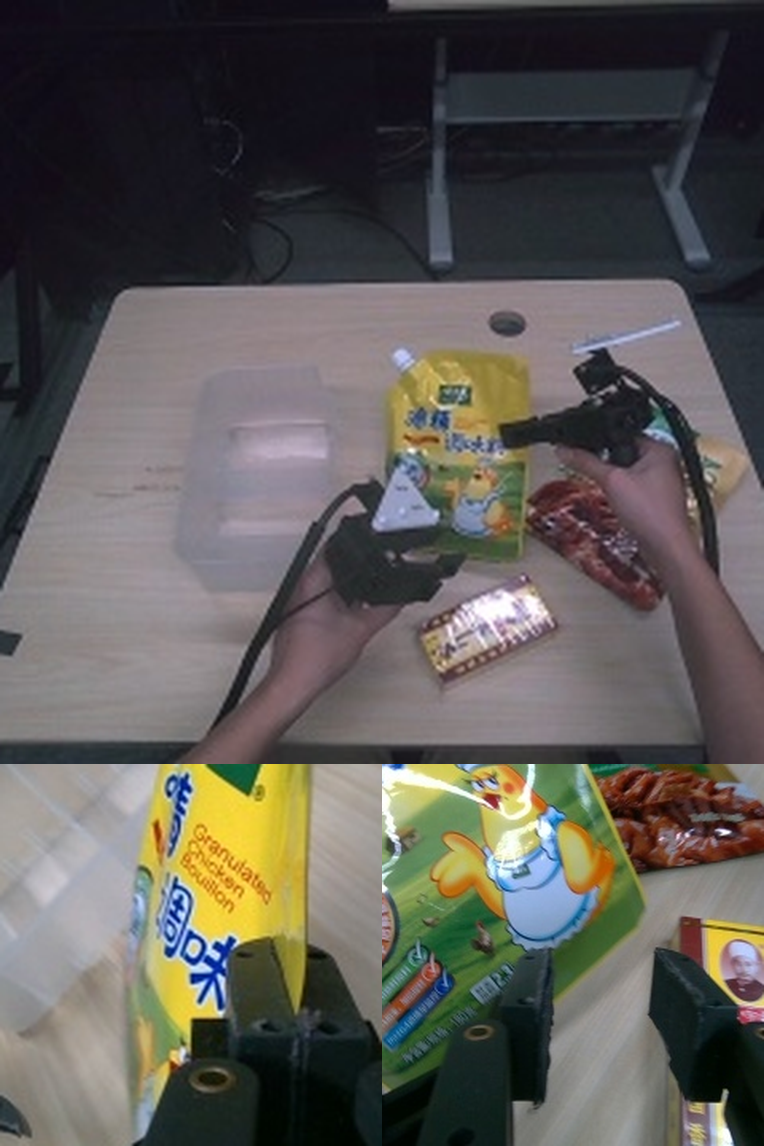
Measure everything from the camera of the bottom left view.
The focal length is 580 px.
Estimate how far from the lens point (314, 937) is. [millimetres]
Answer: I'd estimate 245 mm.
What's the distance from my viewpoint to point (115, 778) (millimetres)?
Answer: Roughly 392 mm.
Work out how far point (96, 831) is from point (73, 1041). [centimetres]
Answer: Close to 14.8 cm.
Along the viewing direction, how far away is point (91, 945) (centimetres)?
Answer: That's 30.0 cm.
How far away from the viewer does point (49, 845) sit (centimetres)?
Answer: Roughly 39.4 cm from the viewpoint.
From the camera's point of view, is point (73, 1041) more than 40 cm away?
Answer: No
